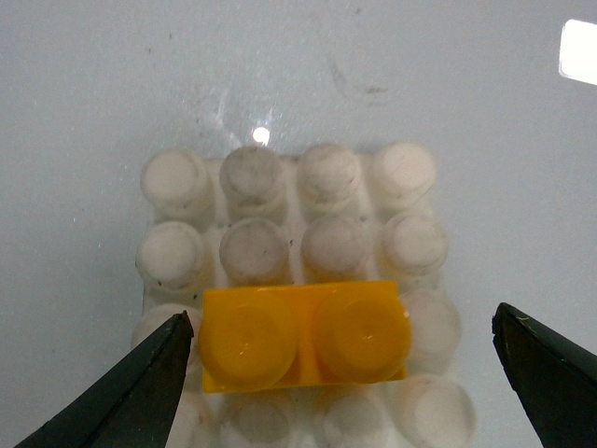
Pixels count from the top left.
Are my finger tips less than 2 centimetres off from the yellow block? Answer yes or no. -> Yes.
